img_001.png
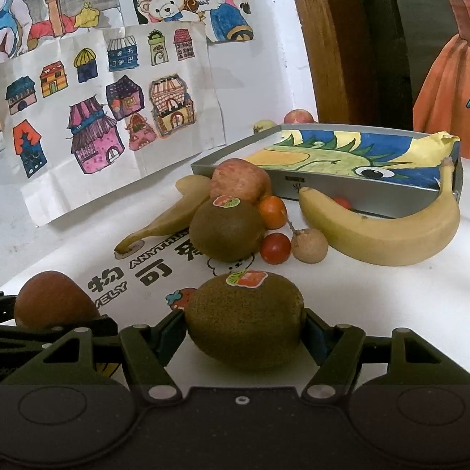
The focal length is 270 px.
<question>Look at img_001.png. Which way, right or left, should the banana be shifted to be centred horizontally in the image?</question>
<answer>Left</answer>
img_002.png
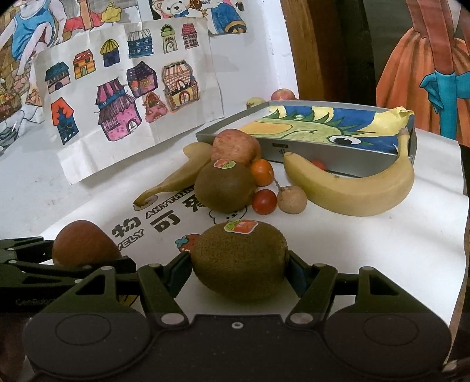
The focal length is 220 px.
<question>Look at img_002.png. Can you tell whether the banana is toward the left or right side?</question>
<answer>Right</answer>
